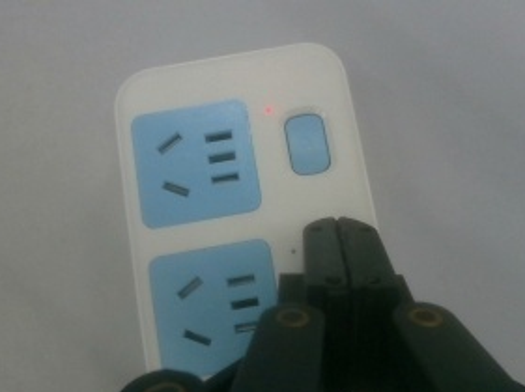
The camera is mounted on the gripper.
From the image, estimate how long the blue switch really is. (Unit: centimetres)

1.9

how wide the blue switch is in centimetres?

1.1

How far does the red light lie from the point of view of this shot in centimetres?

12.1

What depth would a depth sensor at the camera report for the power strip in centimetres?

11.7

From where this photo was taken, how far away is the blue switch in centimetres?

11.9

